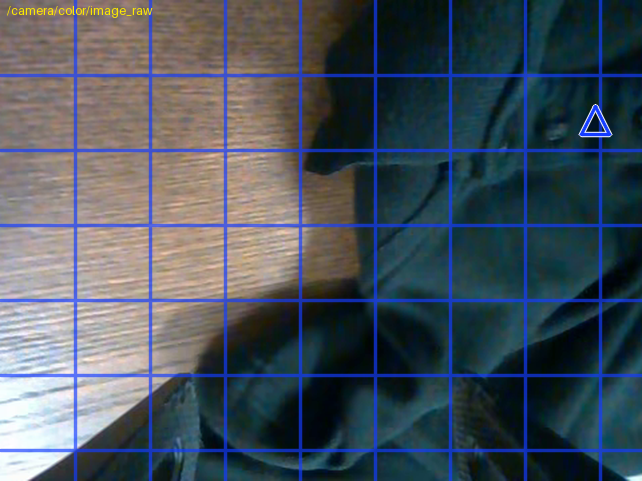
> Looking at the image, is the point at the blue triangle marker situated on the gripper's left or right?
right
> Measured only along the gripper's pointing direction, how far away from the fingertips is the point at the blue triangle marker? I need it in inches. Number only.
2.7
